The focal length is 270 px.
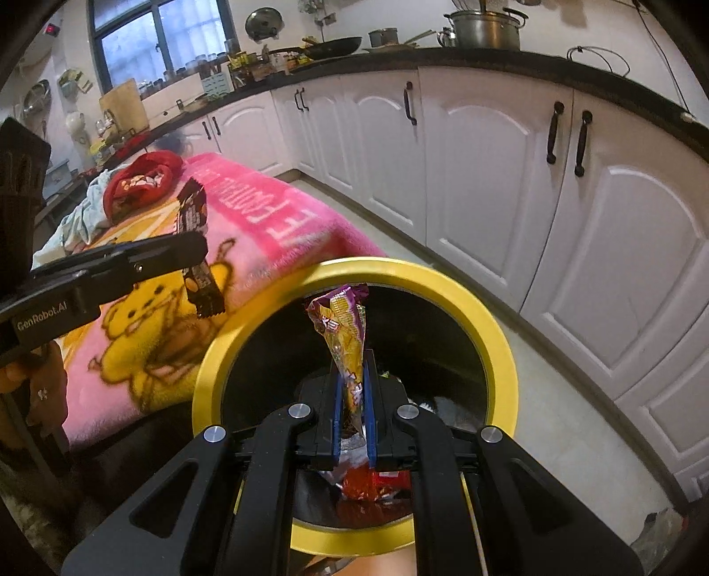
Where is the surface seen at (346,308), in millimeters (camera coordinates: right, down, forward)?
(-2, 7, 114)

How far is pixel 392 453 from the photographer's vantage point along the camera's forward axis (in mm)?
67

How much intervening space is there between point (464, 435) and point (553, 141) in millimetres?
511

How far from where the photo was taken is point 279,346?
0.30 metres

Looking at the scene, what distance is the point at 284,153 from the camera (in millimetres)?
1589

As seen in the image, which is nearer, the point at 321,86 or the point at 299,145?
the point at 321,86

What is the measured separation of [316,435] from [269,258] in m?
0.21

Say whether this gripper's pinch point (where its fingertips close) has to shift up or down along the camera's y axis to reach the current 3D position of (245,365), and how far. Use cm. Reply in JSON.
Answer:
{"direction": "down", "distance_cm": 4.2}

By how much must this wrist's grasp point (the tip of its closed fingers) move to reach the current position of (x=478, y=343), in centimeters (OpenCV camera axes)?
(10.4, 0.8, 7.8)

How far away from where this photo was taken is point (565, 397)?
53.2 cm

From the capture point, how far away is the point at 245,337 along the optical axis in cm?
26.0

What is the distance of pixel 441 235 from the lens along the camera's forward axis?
0.81m

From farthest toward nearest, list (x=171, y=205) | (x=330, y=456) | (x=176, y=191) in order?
(x=176, y=191) → (x=171, y=205) → (x=330, y=456)

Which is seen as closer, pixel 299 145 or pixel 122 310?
pixel 122 310

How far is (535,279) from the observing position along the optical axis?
555 millimetres

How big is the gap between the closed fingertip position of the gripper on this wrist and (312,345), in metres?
0.22

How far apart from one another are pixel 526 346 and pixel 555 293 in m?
0.23

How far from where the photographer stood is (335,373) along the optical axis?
3.83 inches

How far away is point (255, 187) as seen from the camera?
376 mm

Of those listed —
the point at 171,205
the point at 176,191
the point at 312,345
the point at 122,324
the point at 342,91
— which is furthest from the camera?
the point at 342,91

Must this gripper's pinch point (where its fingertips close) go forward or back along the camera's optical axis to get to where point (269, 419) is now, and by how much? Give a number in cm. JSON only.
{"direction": "back", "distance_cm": 5.6}

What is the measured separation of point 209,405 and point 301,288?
152 millimetres

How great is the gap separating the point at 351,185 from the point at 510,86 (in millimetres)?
889

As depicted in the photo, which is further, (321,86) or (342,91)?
(321,86)

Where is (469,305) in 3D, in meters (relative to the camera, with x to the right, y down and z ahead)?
(0.102, 0.013, 0.224)

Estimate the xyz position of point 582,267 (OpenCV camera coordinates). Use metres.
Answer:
(0.474, -0.047, 0.411)

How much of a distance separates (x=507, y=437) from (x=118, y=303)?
0.38 m
